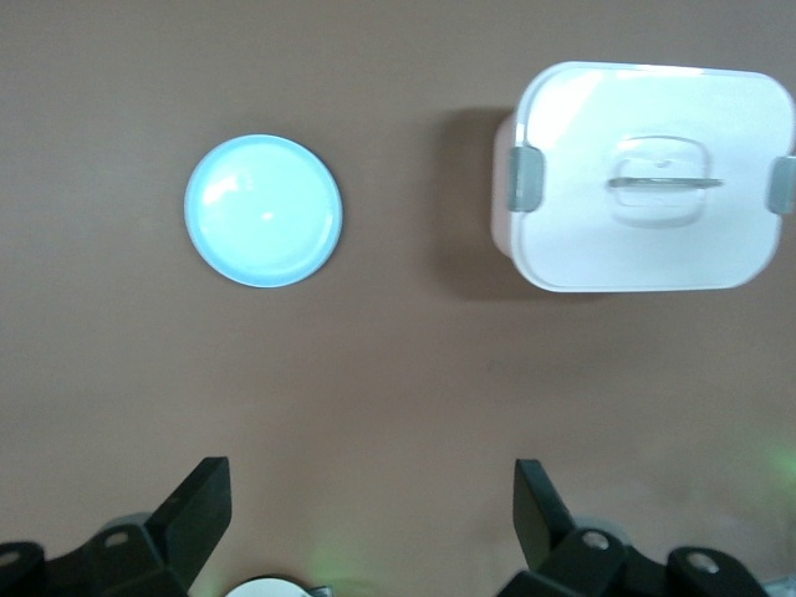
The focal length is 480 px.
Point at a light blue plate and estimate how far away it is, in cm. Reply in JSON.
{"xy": [264, 208], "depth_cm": 60.1}
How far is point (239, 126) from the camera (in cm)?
58.5
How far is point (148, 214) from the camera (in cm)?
58.8
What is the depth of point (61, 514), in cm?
64.4
